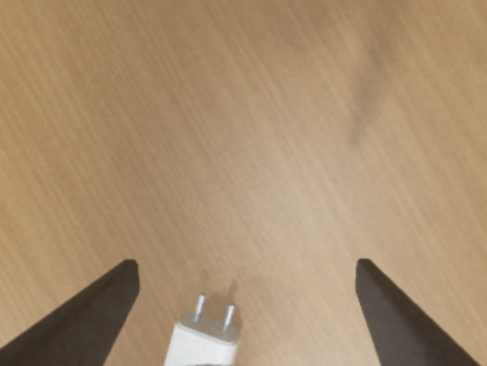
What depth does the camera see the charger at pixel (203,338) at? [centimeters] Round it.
About 22 cm.
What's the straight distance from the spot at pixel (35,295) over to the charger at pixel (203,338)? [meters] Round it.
Roughly 0.13 m.
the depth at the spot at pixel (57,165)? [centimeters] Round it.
I'd estimate 27 cm.
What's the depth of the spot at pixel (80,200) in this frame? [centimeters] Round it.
It's about 27 cm away.
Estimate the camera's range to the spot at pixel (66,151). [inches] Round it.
The spot at pixel (66,151) sits about 11 in away.
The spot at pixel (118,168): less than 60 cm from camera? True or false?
True
